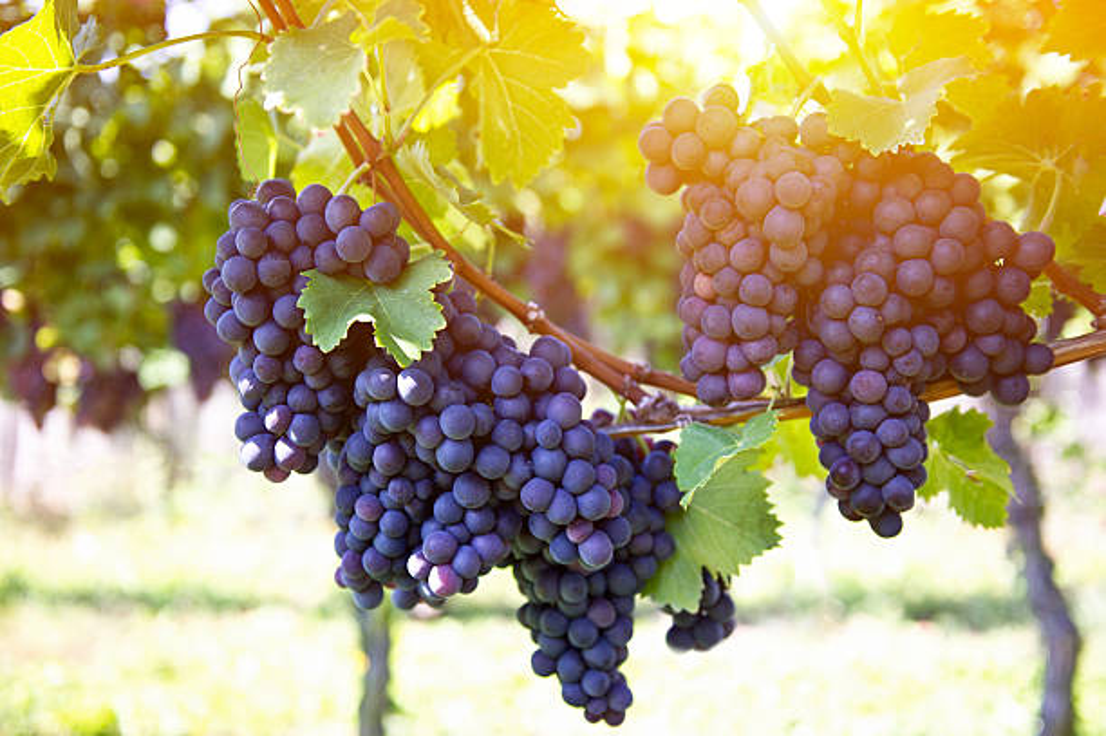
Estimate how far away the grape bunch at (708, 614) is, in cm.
148.6
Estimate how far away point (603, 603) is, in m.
1.44
